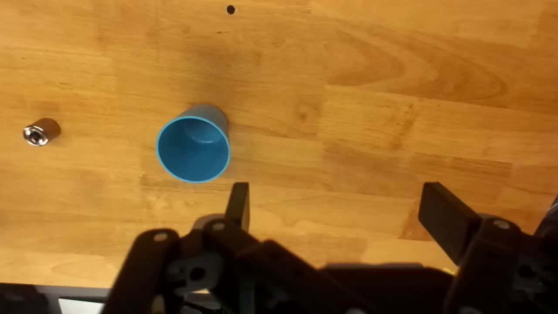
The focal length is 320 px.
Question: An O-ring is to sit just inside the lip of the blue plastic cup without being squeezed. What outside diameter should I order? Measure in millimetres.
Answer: 72 millimeters

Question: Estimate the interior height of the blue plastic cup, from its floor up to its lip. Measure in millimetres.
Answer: 79 millimeters

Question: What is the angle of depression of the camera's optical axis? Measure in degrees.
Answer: 64 deg

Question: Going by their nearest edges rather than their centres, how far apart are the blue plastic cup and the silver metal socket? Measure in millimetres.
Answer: 144 millimeters

